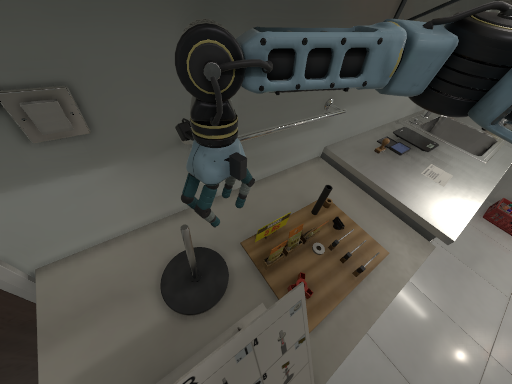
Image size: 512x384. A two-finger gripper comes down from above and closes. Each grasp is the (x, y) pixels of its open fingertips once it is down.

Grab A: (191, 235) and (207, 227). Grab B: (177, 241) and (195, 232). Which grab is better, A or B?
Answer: B

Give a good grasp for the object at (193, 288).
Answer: [[176, 237], [195, 232]]

